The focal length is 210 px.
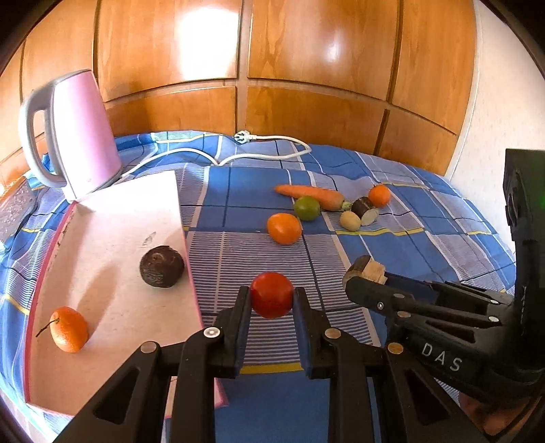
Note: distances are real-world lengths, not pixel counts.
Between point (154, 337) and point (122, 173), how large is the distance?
1.168 ft

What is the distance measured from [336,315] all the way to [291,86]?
0.47 metres

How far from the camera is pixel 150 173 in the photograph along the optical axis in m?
0.31

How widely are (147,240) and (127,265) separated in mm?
41

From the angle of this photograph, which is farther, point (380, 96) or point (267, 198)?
point (380, 96)

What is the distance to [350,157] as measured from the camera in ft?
1.42

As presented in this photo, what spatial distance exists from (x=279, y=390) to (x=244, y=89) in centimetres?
52.7

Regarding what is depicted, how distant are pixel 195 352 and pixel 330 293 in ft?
0.50

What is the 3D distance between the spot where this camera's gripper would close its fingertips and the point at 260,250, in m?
0.10

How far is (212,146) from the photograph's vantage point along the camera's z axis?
422mm

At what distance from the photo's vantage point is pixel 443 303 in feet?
0.37

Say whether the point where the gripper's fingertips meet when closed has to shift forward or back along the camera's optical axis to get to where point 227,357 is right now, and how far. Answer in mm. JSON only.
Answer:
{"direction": "back", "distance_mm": 64}

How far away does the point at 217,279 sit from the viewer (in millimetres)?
190

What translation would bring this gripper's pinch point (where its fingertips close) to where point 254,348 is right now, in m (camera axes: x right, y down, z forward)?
(-0.012, 0.050, 0.014)

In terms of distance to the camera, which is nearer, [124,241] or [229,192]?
[124,241]

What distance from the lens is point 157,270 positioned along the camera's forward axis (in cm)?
15.9

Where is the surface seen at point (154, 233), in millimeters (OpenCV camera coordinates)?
(-137, -5, 221)

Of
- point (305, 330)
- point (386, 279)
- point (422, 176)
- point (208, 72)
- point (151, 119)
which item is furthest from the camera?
point (422, 176)

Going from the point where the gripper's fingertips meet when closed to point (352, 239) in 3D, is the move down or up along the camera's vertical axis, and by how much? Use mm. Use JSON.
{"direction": "up", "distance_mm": 33}

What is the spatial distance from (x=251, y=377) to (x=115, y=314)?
0.430 feet

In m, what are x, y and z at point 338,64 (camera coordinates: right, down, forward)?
(0.162, -0.411, 0.352)

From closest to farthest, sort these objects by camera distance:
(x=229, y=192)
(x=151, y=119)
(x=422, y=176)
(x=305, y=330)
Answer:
1. (x=305, y=330)
2. (x=229, y=192)
3. (x=151, y=119)
4. (x=422, y=176)

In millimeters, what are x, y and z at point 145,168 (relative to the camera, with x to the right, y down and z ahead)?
(-241, -134, 339)

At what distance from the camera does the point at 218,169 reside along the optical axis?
0.32 meters

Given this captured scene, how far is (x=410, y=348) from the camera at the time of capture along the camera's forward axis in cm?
6.4

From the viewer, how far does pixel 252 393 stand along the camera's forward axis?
0.12m

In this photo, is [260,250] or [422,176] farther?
[422,176]
